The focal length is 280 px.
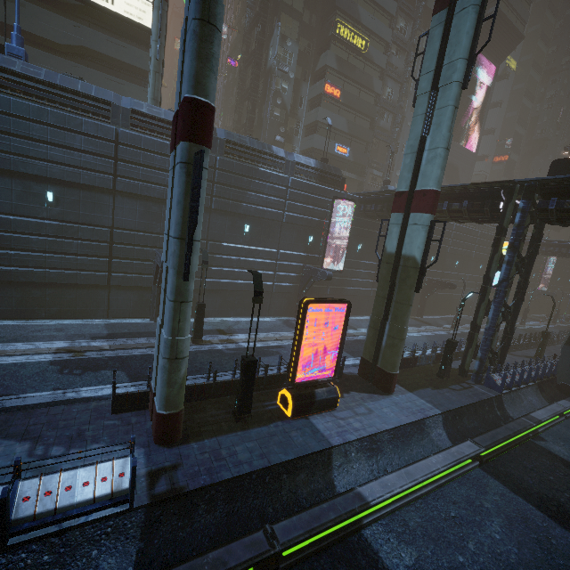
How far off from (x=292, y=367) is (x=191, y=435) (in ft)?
14.1

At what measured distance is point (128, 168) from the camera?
17.6 meters

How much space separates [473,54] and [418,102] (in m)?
2.49

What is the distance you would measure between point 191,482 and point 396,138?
4671cm

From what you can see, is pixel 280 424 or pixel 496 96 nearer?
pixel 280 424

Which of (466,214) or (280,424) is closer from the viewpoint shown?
(280,424)

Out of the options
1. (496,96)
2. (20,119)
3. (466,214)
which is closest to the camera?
(20,119)

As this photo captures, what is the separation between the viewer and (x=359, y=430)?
11.4 metres

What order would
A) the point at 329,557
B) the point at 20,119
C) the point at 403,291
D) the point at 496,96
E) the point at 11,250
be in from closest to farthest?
1. the point at 329,557
2. the point at 403,291
3. the point at 20,119
4. the point at 11,250
5. the point at 496,96

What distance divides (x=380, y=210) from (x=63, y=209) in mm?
23054

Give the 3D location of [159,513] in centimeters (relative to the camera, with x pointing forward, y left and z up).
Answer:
(728, 320, -584)

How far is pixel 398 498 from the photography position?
955cm

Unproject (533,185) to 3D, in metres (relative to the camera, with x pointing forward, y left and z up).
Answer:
(15.66, -13.68, 5.46)

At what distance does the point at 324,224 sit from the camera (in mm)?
25656

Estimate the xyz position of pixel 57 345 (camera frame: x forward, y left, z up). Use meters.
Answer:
(14.45, 11.54, -3.05)

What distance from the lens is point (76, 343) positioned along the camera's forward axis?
49.0 feet

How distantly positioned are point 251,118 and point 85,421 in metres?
33.4

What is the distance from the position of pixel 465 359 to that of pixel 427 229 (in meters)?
10.2

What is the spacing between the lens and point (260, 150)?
21891 millimetres

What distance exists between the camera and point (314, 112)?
34125 millimetres

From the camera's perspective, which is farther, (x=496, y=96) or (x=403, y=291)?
(x=496, y=96)

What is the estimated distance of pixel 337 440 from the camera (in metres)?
10.6

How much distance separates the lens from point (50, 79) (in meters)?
15.5
